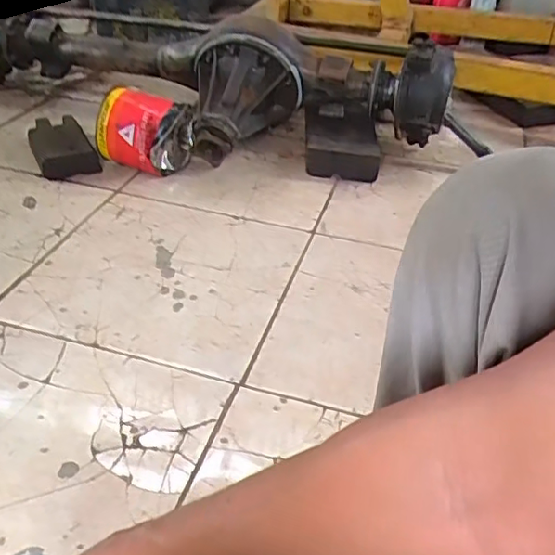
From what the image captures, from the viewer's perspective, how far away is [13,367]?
0.761m

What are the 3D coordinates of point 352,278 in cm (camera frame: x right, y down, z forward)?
(12.3, 0.2, 96.7)

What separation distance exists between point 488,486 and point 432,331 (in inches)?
3.38

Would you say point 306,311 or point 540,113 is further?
point 540,113

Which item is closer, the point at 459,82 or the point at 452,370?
the point at 452,370

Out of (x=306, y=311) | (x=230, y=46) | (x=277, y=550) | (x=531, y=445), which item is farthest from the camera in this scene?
(x=230, y=46)

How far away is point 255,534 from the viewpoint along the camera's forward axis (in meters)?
0.277

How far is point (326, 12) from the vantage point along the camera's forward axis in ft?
5.112

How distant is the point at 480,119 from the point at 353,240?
0.646 meters

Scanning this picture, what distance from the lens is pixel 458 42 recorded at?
162.7cm

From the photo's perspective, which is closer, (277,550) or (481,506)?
(481,506)

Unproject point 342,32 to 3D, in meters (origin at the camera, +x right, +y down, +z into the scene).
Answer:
(0.181, -0.685, 1.650)

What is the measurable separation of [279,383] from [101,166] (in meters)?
0.631

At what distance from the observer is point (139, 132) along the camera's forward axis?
1082mm

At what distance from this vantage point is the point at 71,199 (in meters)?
1.076

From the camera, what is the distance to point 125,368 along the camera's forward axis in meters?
0.775

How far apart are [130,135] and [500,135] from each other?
3.048 feet

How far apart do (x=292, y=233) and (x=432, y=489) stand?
0.850 meters

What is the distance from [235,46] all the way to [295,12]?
60.0 cm

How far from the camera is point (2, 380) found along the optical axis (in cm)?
74.2

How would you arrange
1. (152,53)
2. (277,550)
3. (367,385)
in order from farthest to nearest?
1. (152,53)
2. (367,385)
3. (277,550)

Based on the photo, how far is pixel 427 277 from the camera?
0.918 ft

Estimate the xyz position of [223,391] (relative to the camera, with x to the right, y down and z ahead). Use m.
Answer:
(-0.070, 0.147, 0.762)
